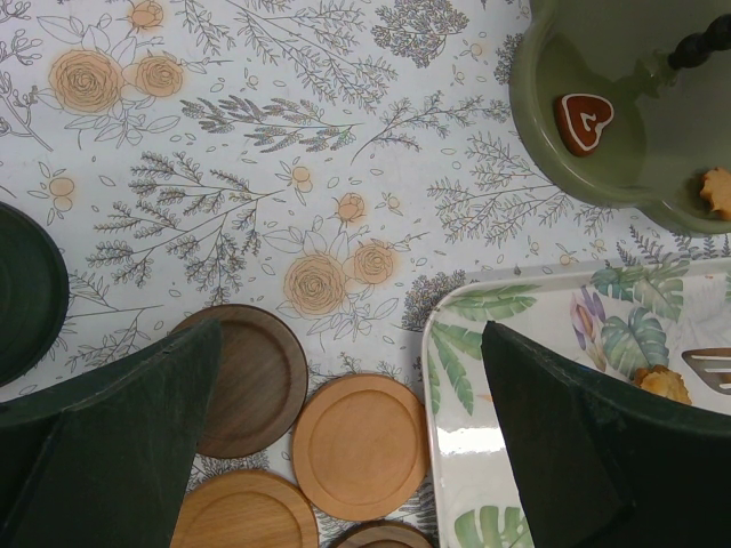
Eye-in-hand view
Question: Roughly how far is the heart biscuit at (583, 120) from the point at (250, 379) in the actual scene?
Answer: roughly 30 cm

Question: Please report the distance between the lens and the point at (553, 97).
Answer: roughly 33 cm

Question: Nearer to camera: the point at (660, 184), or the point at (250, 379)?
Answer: the point at (250, 379)

